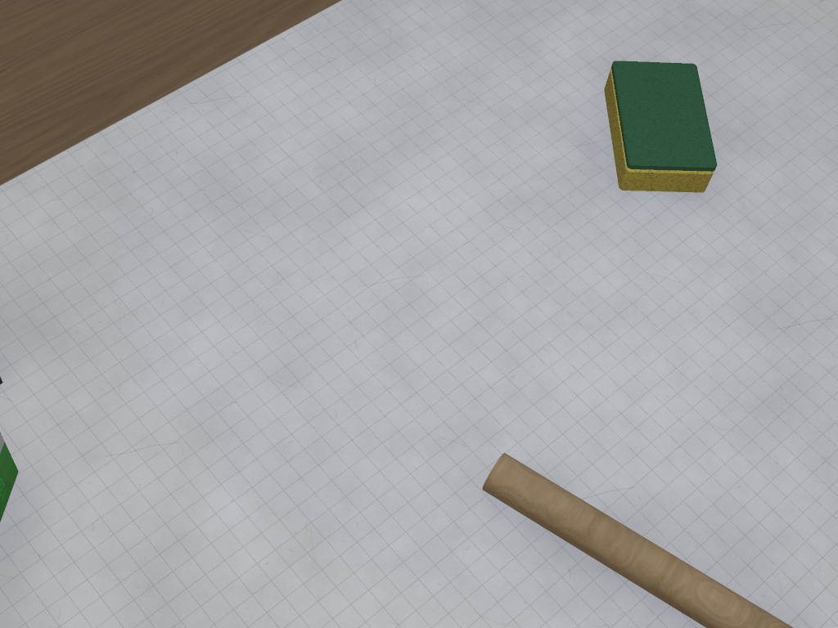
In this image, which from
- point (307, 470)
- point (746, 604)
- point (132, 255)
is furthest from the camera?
point (132, 255)

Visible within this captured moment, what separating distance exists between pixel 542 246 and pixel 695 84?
0.555ft

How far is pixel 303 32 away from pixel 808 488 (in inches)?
18.66

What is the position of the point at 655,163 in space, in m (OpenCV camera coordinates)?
(0.159, -0.101, 0.813)

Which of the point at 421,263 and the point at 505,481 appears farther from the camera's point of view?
the point at 421,263

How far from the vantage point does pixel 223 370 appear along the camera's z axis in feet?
2.417

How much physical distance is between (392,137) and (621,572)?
342 mm

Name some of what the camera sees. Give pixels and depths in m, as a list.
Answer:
- sponge (659, 127): 0.830 m

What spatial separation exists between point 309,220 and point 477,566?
10.13 inches

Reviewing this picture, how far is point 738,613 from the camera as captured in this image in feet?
2.159

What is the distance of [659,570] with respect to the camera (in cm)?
66.8

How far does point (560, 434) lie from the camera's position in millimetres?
734

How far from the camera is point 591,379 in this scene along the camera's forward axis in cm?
75.6

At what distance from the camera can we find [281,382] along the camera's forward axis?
2.415 ft

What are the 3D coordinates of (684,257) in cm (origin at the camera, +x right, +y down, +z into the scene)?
(17.8, -3.8, 81.2)

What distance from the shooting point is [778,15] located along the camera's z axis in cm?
94.2

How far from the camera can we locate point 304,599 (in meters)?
0.667

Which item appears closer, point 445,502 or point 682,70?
point 445,502
